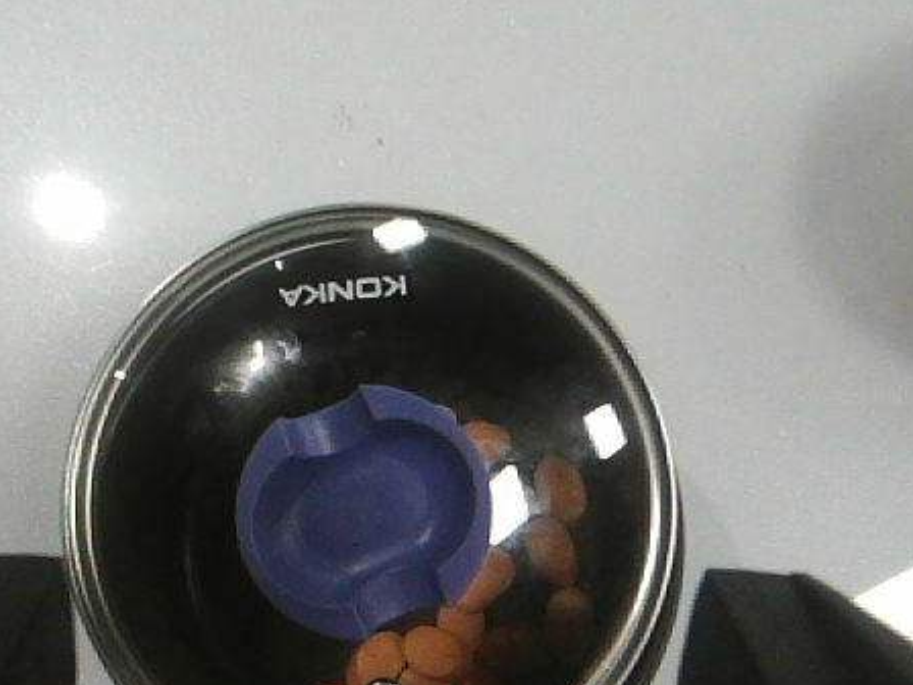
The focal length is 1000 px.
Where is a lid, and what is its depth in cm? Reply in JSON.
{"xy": [371, 490], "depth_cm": 23.8}
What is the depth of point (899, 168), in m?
0.379
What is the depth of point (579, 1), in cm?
39.7
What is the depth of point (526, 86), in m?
0.394
